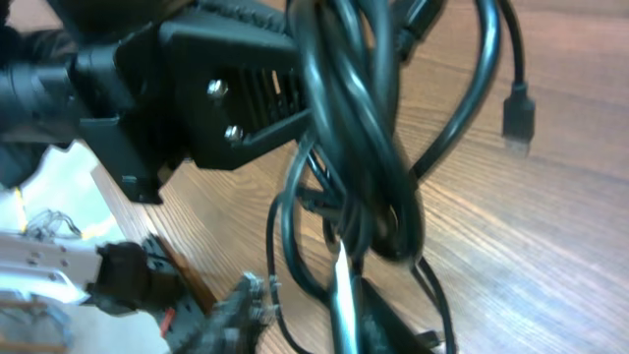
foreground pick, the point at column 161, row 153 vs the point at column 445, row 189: the point at column 161, row 153
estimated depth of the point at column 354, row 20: 3.3 in
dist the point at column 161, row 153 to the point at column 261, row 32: 2.4 in
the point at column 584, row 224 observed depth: 14.4 in
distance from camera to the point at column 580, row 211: 14.7 in
